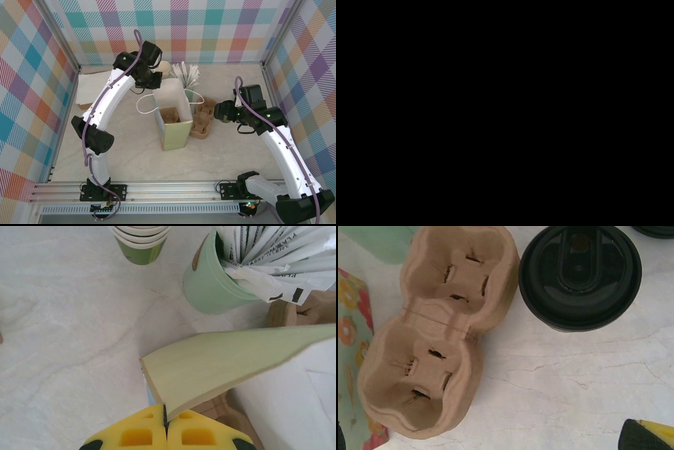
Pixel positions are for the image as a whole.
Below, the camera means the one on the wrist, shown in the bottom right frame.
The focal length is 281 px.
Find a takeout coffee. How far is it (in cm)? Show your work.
Location: (579, 276)
Edges: (519, 274), (640, 274)
Apparent span = 640 - 519 = 121 px
True span ≈ 8.7 cm
Distance from the camera = focal length * true span / apparent span = 281 * 8.7 / 121 = 20.2 cm
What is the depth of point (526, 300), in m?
0.220
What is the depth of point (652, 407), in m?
0.282
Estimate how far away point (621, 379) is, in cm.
29.3
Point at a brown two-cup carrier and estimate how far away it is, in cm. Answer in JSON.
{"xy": [441, 351], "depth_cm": 27.7}
